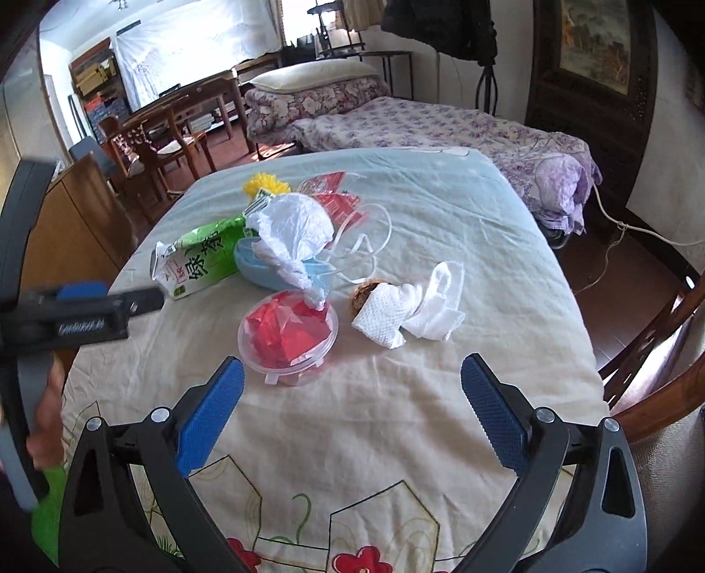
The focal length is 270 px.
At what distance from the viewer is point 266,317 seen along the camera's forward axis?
150mm

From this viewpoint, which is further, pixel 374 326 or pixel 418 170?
pixel 418 170

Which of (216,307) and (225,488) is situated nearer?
(225,488)

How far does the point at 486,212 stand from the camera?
0.747 feet

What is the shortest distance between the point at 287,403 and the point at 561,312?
191mm

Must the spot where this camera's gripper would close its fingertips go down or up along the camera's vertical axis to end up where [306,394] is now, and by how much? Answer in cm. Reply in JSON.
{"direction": "down", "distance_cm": 2.7}

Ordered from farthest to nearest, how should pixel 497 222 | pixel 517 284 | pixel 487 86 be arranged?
pixel 487 86
pixel 497 222
pixel 517 284

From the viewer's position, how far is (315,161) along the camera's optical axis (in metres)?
0.33

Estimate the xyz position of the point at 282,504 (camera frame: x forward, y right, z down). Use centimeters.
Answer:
(10.2, -3.6, 11.4)

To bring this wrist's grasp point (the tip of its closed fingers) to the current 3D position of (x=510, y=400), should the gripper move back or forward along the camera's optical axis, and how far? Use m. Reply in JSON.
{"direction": "back", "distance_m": 0.059}

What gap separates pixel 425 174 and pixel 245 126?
2.04 meters

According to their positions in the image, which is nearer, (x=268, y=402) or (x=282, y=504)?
(x=282, y=504)

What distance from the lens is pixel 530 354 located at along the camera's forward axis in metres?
0.14

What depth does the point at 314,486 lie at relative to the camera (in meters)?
0.11

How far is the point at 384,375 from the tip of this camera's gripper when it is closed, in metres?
0.03

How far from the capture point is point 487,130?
2.836 feet

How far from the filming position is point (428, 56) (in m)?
1.19

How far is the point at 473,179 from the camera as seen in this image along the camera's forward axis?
0.882ft

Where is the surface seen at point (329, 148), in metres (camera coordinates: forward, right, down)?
(0.944, -0.089, -0.508)

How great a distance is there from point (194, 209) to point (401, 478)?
370 millimetres

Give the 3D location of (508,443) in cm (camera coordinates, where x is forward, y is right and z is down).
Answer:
(6.1, 4.7, 4.9)

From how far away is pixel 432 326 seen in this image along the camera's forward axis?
0.16 meters

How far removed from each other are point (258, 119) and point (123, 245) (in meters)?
1.00

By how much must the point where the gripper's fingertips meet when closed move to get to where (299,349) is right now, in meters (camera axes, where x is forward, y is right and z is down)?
(0.002, -0.028, -0.003)

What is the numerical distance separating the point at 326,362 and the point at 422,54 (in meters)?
1.88

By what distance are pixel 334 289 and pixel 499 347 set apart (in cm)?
11.9

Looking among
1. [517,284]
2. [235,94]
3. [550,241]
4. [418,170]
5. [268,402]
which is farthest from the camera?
[235,94]
